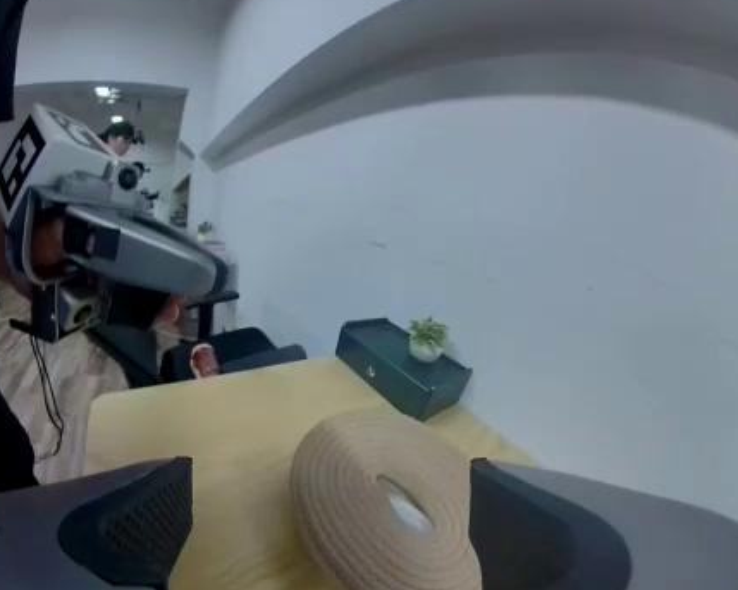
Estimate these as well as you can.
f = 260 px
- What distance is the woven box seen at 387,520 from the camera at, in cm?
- ~16.4 cm.
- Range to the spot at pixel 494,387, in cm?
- ~44.4 cm.
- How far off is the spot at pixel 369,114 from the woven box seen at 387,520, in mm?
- ~809 mm.
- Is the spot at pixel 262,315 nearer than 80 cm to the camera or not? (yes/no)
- No.
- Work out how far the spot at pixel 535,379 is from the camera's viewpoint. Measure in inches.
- ~15.4 in.
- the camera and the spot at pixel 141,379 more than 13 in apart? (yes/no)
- Yes.
